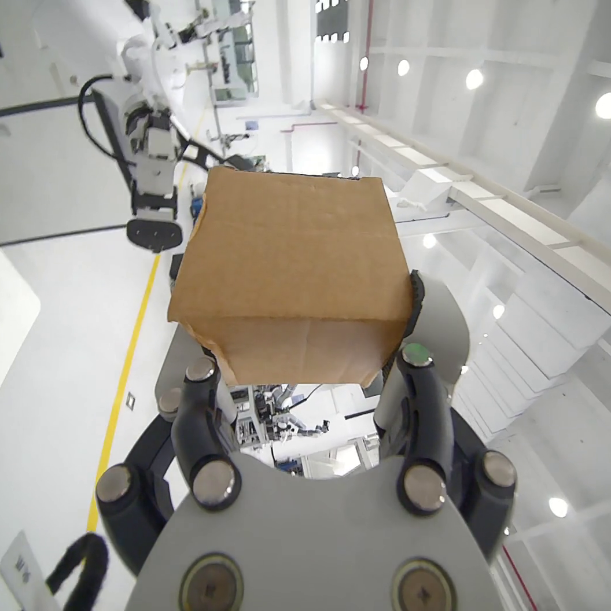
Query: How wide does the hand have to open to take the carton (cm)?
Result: To fit around the carton, the fingers should spread 7.8cm.
